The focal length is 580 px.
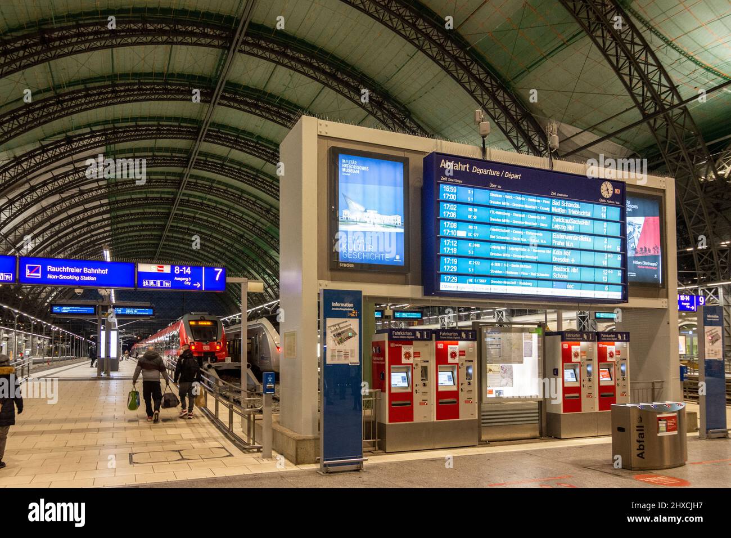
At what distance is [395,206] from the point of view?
10.1 metres

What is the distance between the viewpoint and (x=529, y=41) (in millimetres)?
21203

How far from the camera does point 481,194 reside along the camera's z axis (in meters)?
10.6

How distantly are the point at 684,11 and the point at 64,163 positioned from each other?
31.9 metres

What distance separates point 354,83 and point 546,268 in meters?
18.2

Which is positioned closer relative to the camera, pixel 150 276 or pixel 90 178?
pixel 150 276

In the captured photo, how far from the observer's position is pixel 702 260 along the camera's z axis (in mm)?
25016

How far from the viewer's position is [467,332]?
1048 centimetres

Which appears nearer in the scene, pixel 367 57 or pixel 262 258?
pixel 367 57

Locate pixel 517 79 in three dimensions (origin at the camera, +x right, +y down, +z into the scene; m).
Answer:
(6.15, -7.68, 23.36)

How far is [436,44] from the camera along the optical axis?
71.9 feet

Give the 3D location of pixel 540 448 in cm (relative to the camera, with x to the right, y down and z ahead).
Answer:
(309, 316, 1015)

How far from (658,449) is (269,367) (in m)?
18.4

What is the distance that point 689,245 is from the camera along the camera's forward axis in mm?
27781

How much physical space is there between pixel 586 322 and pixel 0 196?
3069 cm

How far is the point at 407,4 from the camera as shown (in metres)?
21.6

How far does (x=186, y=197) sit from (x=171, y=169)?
21.1 feet

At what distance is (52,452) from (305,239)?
18.2ft

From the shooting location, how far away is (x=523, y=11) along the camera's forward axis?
1998 cm

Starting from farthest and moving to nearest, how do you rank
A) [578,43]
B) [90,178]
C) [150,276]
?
[90,178] > [578,43] > [150,276]

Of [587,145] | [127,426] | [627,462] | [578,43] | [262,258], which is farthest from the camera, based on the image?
[262,258]

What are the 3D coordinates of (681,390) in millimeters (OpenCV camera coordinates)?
(7057, 2716, 12836)

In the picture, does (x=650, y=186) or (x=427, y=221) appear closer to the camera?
(x=427, y=221)
